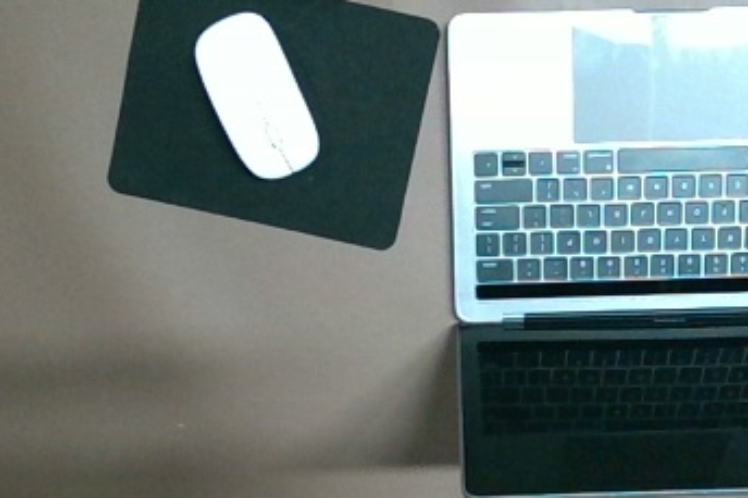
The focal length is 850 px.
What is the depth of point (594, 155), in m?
0.58
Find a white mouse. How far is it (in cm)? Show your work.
Position in the image: (262, 107)
Endpoints: (222, 21), (290, 173)
Size in the image = √((290 − 222)² + (173 − 21)²) = 167 px
True size ≈ 11.2 cm
Depth = focal length × true size / size in the image = 850 × 11.2 / 167 = 57.0 cm
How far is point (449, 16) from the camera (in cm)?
57.9
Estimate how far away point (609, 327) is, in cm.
59.7
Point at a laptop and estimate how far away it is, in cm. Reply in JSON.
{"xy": [672, 172], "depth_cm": 58.4}
